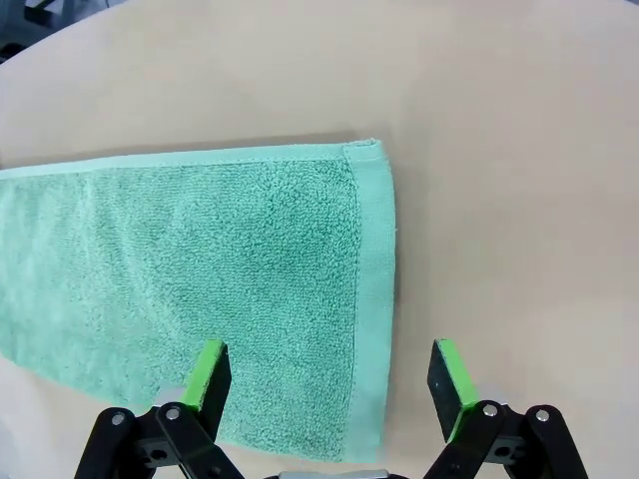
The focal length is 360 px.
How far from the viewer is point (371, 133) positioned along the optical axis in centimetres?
16.1

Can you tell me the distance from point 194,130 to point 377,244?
0.369 feet

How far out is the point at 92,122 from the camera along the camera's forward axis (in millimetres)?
189

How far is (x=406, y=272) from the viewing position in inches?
6.72

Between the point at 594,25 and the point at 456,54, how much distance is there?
3.52 inches

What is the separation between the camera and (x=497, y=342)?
6.63 inches

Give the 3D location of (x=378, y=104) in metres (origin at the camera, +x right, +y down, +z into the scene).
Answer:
(0.027, -0.067, 0.158)

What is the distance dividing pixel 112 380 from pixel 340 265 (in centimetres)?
17.8

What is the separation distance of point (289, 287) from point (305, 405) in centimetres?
6.4

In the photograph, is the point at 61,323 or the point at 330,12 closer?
the point at 330,12

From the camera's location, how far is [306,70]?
0.161m

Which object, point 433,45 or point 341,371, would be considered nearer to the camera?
point 433,45

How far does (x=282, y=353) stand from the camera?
0.598 ft

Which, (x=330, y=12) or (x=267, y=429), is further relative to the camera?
(x=267, y=429)

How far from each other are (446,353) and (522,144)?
0.346 ft

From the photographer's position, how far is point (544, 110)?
142mm

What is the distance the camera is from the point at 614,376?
15.7cm

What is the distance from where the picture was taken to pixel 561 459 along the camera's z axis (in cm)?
6.6

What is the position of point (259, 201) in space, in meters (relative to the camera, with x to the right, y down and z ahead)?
(-0.030, -0.023, 0.175)

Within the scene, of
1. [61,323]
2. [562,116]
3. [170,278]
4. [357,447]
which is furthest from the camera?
[61,323]

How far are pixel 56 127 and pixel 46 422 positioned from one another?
30.7cm

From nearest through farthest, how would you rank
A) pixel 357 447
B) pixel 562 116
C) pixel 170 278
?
pixel 562 116
pixel 357 447
pixel 170 278

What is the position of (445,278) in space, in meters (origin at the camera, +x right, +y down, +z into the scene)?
(0.061, 0.015, 0.168)
